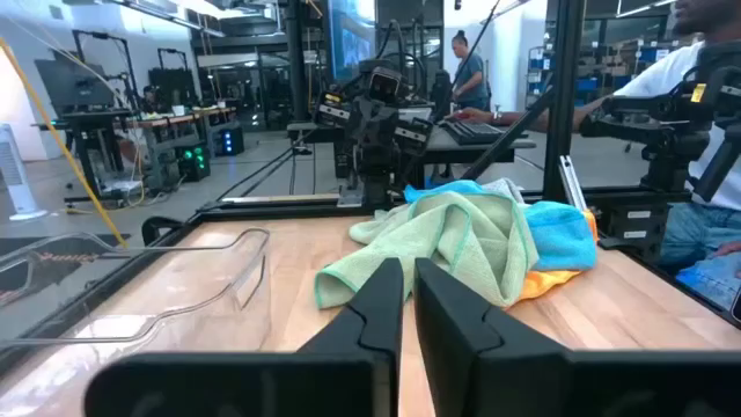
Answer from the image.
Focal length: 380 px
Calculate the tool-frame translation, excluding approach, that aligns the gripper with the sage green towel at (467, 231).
107 mm right, then 128 mm down
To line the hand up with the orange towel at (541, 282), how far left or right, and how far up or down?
198 mm right, then 185 mm down
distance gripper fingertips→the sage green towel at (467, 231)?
378 mm
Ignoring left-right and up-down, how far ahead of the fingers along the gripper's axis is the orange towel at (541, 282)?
311 mm
